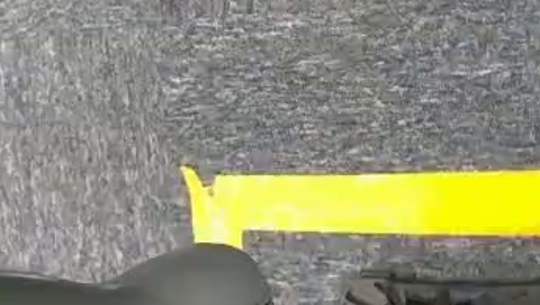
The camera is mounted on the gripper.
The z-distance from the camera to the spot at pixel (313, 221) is 70 cm.
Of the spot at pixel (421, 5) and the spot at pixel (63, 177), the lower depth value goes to the spot at pixel (421, 5).
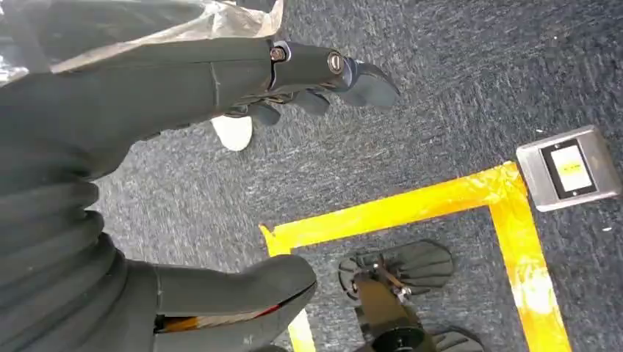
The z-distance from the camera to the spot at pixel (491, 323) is 57 cm.
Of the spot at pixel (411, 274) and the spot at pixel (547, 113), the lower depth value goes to the spot at pixel (547, 113).
